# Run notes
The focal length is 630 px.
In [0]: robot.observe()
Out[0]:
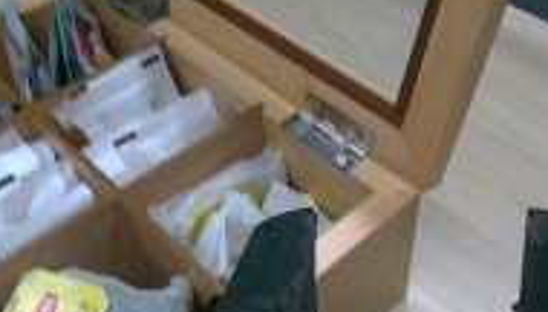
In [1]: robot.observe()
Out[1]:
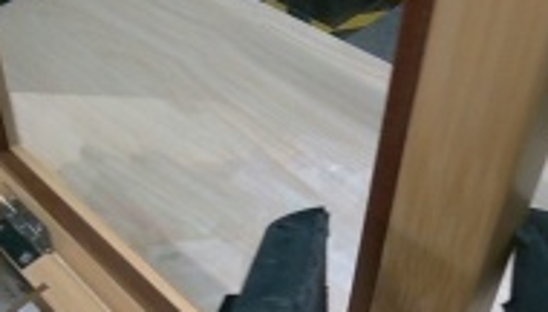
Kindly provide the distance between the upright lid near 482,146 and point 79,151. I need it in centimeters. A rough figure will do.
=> Straight-line distance, the upright lid near 482,146 to point 79,151: 18 cm.
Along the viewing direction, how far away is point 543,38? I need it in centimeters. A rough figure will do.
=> Point 543,38 sits 6 cm from the camera.
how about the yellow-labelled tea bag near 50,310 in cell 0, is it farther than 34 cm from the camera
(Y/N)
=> N
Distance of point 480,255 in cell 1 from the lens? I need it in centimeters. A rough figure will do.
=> Seen from the camera, point 480,255 in cell 1 lies at a depth of 8 cm.
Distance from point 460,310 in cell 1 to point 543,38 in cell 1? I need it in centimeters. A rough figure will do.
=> In the real scene, point 543,38 in cell 1 and point 460,310 in cell 1 are separated by 4 cm, point to point.
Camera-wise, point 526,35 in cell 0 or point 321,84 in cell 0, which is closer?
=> In the comparison between point 526,35 in cell 0 and point 321,84 in cell 0, the closer to the camera is point 321,84 in cell 0.
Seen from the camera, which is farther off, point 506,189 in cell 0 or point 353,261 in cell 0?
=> Between point 506,189 in cell 0 and point 353,261 in cell 0, the greater distance from the camera belongs to point 506,189 in cell 0.
